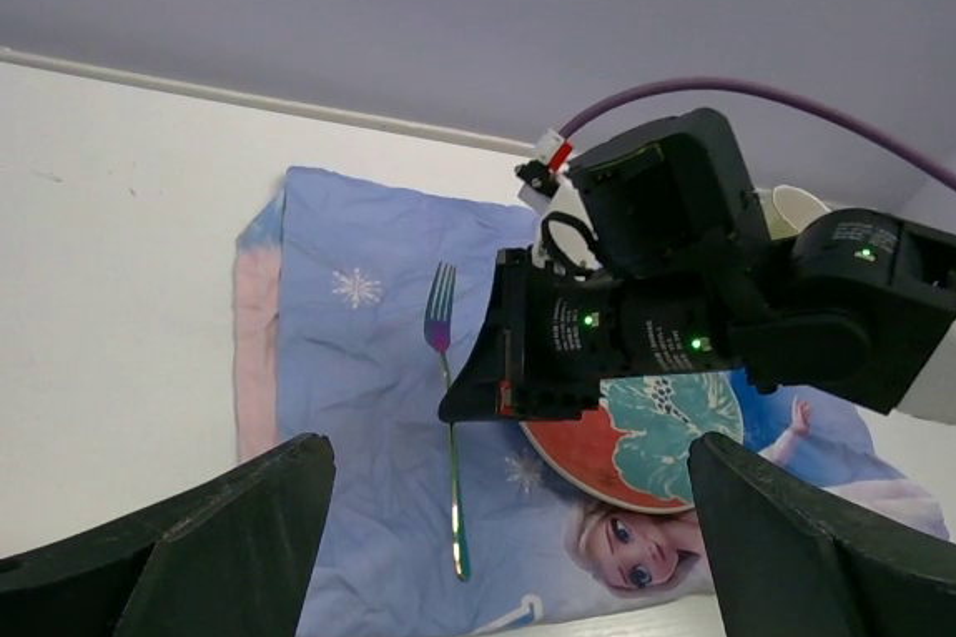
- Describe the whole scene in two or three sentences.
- A black robot arm with small green lights reaches in from the right over a white surface, where a blue cloth with snowflakes and a cartoon character is spread out. A shiny multicoloured fork lies on the cloth, next to a red and teal patterned plate partly hidden by the arm. Two dark gripper fingers show at the bottom of the view.
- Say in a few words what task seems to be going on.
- Picking up or placing a fork
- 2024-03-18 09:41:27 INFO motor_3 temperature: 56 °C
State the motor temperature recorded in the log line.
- The recorded motor temperature is 56 °C.
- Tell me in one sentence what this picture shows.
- The picture shows a black robot arm at a fork that lies on a blue printed cloth beside a colourful plate.
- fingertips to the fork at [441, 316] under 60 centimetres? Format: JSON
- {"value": true}
